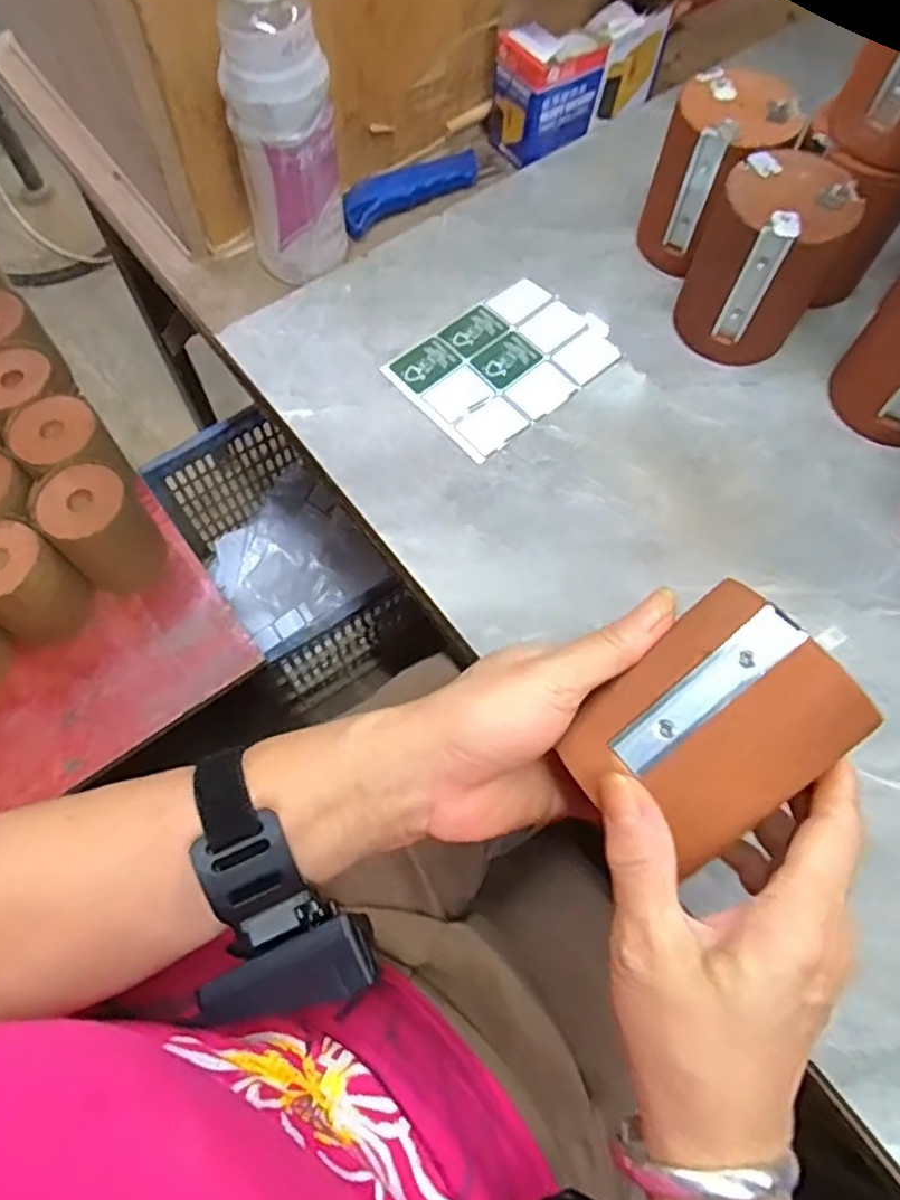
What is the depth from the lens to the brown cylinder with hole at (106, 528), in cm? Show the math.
Edges: (49, 473), (157, 581)
Real size across the line of sight ~ 14.7 cm
Size in the image = sqrt((157 - 49)**2 + (581 - 473)**2) = 153 px
Focal length ~ 720 px
Distance = focal length * real size / size in the image = 720 * 14.7 / 153 = 69.2 cm
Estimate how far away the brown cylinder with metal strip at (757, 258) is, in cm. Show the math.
Edges: (820, 155), (698, 355)
Real size across the line of sight ~ 15.1 cm
Size in the image = sqrt((820 - 698)**2 + (355 - 155)**2) = 234 px
Distance = focal length * real size / size in the image = 720 * 15.1 / 234 = 46.5 cm
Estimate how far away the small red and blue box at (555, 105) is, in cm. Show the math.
Edges: (526, 25), (526, 166)
Real size across the line of sight ~ 11.1 cm
Size in the image = 166 - 25 = 141 px
Distance = focal length * real size / size in the image = 720 * 11.1 / 141 = 56.7 cm
